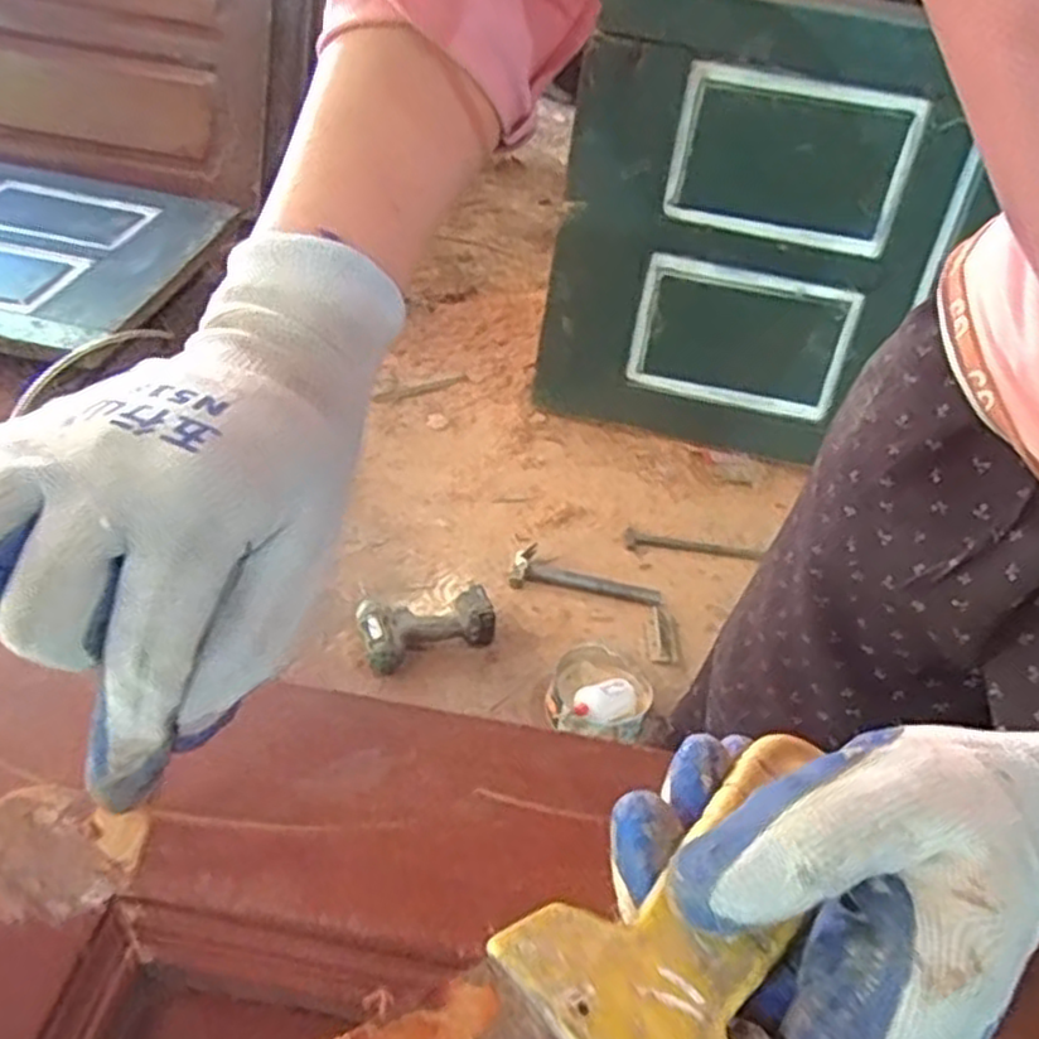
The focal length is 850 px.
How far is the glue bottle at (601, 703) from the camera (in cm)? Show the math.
Edges: (572, 710), (637, 693)
Real size ≈ 9.5 cm
Apparent size = sqrt((637 - 572)^2 + (710 - 693)^2) = 67 px
Distance from the camera = focal length * real size / apparent size = 850 * 9.5 / 67 = 120.5 cm
